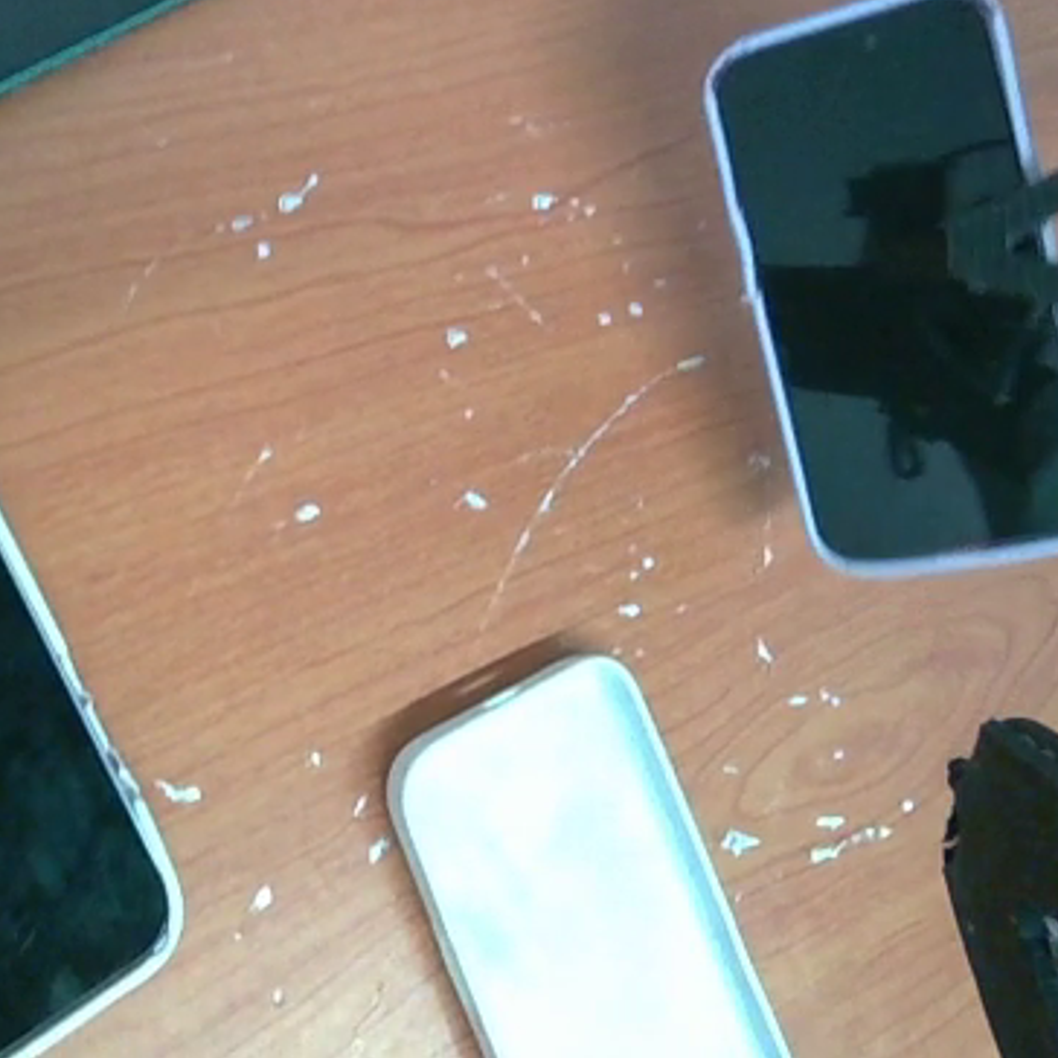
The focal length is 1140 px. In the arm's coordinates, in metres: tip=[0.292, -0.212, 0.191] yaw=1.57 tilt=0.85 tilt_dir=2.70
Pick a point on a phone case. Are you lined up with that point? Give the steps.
Phone case: at (588, 937)
Where the gripper would land if lowered straight down: (71, 760)
Offset right in the image ≈ 0.134 m
Offset up in the image ≈ -0.044 m
Image right, in the arm's axes = (cos(yaw), sin(yaw)) = (cos(1.57), sin(1.57)) = (0.001, 1.000)
Image up, in the arm's axes = (-sin(yaw), cos(yaw)) = (-1.000, 0.001)
Move = offset right × image right + offset up × image up = 0.134 × (0.001, 1.000) + (-0.044) × (-1.000, 0.001) = (0.044, 0.134) m
New position = tip + move = (0.292, -0.212) + (0.044, 0.134) = (0.336, -0.078) m
Distance to move = √(0.044² + 0.134²) = 0.141 m
Lined up (within 0.02 m)? 0.141 ≥ 0.02, so no
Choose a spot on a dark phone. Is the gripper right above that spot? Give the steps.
Dark phone: at (928, 393)
Where the gripper would land if lowered straight down: (71, 760)
Offset right in the image ≈ 0.207 m
Offset up in the image ≈ 0.092 m
Image right, in the arm's axes = (cos(yaw), sin(yaw)) = (cos(1.57), sin(1.57)) = (0.001, 1.000)
Image up, in the arm's axes = (-sin(yaw), cos(yaw)) = (-1.000, 0.001)
Move = offset right × image right + offset up × image up = 0.207 × (0.001, 1.000) + 0.092 × (-1.000, 0.001) = (-0.092, 0.207) m
New position = tip + move = (0.292, -0.212) + (-0.092, 0.207) = (0.200, -0.005) m
Distance to move = √((-0.092)² + 0.207²) = 0.227 m
Lined up (within 0.02 m)? 0.227 ≥ 0.02, so no
